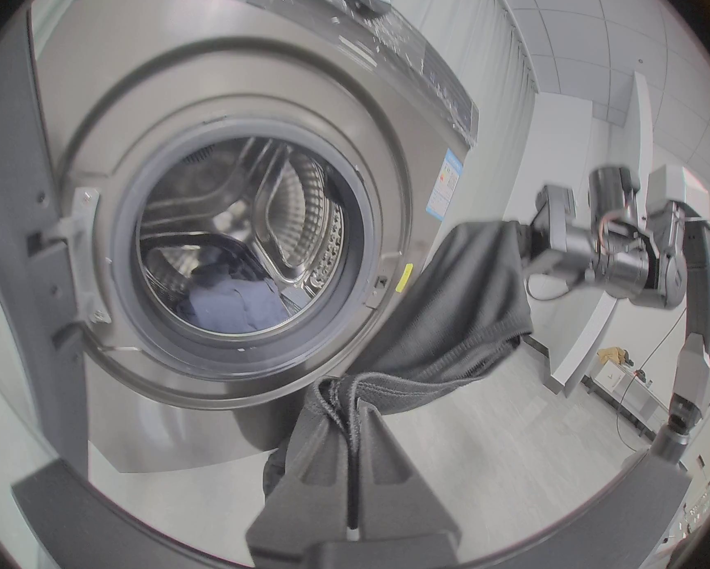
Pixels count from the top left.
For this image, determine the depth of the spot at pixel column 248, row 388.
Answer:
28.6 centimeters
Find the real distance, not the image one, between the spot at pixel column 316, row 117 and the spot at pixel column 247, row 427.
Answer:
48.5 centimeters
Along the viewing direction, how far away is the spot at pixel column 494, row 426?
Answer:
71.8 centimeters
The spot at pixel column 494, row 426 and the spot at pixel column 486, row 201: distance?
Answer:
169.3 centimeters
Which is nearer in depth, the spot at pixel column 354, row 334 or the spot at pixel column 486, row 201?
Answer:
the spot at pixel column 354, row 334
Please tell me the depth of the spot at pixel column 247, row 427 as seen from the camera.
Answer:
31.8 centimeters
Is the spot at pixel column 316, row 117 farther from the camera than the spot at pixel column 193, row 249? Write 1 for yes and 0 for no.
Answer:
0
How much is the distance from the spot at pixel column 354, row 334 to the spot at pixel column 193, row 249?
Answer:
41.8 centimeters
